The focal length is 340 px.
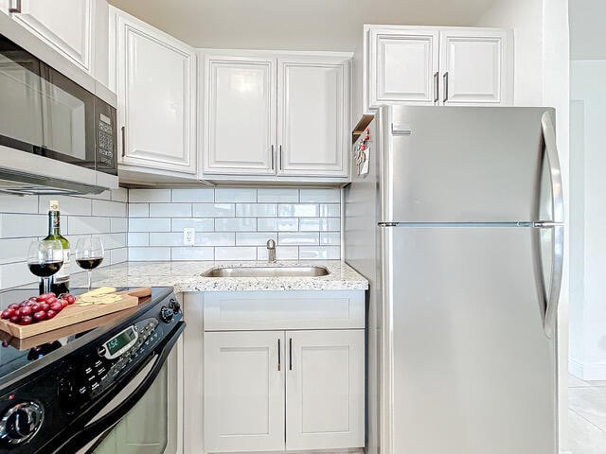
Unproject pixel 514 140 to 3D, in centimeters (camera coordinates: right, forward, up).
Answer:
(85, 135, 35)

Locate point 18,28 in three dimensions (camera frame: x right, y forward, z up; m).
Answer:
(-0.73, 0.86, 0.51)

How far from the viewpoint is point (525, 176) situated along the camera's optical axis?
1.34 metres

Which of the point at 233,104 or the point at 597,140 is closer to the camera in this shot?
the point at 233,104

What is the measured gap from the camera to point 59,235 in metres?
1.25

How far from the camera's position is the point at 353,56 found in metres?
1.97

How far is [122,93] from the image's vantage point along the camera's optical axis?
1550 millimetres

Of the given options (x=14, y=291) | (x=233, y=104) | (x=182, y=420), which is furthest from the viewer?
(x=233, y=104)

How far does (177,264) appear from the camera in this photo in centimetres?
209

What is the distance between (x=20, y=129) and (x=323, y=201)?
1.68 metres

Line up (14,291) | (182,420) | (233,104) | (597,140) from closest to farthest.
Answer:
(14,291) < (182,420) < (233,104) < (597,140)

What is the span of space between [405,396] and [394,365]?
131mm

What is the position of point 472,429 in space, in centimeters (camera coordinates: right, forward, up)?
(68, 134, -81)

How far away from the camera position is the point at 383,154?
135cm

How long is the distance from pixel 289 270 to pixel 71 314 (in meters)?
1.34

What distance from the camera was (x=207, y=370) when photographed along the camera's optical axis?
153cm

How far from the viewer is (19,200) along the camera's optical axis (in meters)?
1.36

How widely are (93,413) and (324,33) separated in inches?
78.8

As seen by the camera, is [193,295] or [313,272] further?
[313,272]

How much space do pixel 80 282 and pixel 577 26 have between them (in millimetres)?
3122

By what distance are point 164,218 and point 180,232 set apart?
136 mm

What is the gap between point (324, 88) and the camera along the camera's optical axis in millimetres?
1961

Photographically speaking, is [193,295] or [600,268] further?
[600,268]
